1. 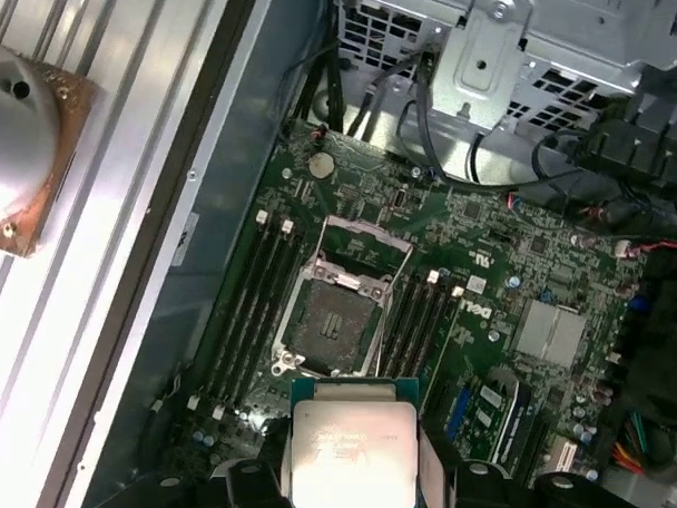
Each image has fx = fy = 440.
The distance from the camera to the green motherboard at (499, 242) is 347 mm.
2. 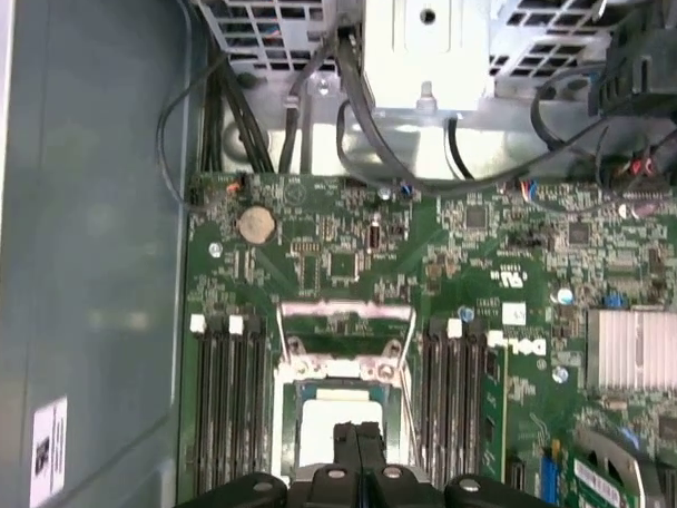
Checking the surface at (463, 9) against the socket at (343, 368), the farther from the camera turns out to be the socket at (343, 368).
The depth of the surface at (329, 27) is 212 mm.
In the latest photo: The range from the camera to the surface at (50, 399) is 136 mm.
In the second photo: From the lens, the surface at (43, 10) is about 116 mm away.
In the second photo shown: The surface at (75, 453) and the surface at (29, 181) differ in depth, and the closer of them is the surface at (29, 181).
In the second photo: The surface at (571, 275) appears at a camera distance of 248 mm.
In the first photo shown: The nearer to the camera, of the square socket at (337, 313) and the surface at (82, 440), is the surface at (82, 440).
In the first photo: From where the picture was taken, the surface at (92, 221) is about 365 mm away.
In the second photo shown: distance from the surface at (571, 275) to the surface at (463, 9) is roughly 155 mm
